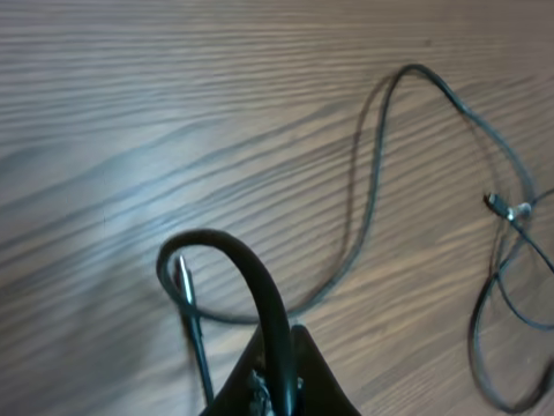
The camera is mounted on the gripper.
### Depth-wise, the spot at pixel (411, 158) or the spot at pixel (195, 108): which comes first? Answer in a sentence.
The nearer one is the spot at pixel (195, 108).

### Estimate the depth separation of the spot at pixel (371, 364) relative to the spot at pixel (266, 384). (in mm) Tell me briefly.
Around 190 mm deeper.

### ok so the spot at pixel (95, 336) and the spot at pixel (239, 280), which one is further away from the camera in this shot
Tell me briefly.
Probably the spot at pixel (239, 280).

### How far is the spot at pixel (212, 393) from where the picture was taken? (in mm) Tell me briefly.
Close to 204 mm.

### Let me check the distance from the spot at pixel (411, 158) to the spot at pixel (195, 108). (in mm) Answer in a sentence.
I get 169 mm.

